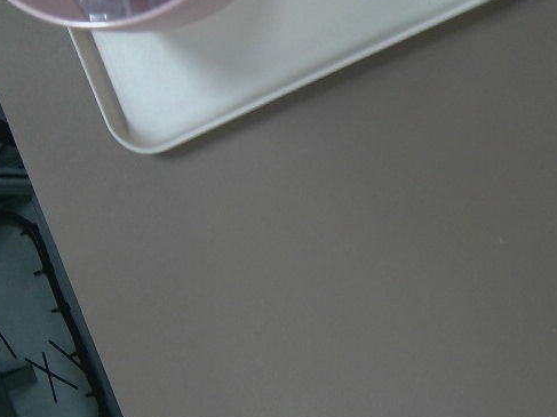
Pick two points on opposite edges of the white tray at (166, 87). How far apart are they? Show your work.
Physical span ≈ 23.4 cm
Edge pixels: (95, 95), (437, 23)
Span in the image = √((437 - 95)² + (95 - 23)²) = 349 px
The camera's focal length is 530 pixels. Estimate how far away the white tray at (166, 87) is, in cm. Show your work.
Depth = focal length · physical span / span in the image = 530 · 23.4 / 349 = 35.5 cm
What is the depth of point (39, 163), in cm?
39.5
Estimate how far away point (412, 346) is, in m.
0.353
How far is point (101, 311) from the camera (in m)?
0.403
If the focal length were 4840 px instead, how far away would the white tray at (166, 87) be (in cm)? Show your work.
Depth = focal length · physical span / span in the image = 4840 · 23.4 / 349 = 324.5 cm
